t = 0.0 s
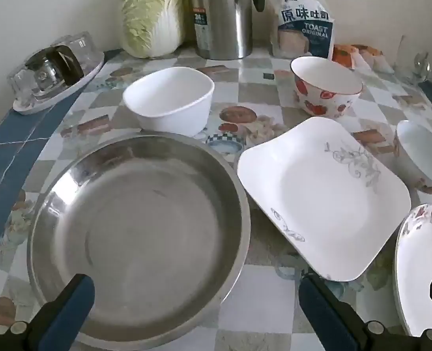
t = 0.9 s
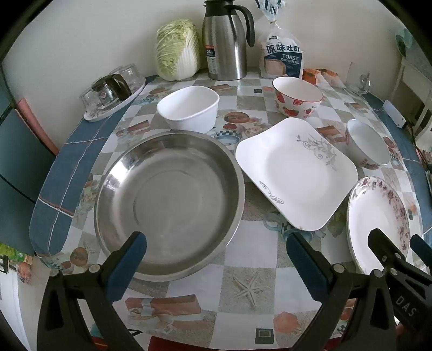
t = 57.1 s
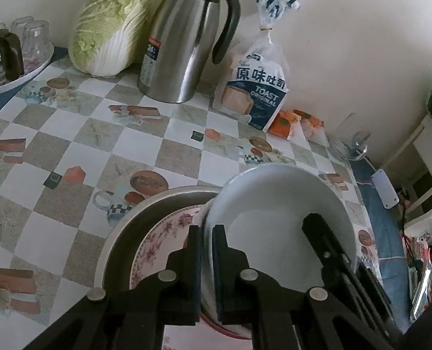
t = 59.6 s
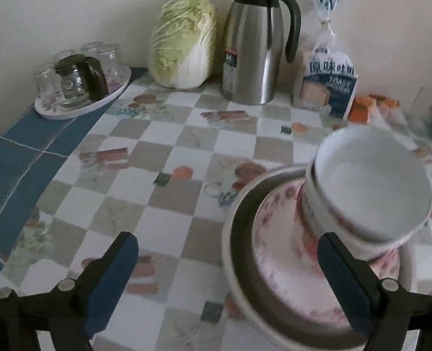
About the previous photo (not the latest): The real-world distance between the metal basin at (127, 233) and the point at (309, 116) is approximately 525 mm.
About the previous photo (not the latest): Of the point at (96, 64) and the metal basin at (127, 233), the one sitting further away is the point at (96, 64).
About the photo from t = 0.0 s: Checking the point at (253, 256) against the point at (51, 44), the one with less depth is the point at (253, 256).
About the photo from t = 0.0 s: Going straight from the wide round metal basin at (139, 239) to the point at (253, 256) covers 117 mm.
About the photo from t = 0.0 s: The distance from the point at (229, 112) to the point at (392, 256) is 291 mm.
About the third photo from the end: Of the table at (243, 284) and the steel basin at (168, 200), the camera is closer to the table.
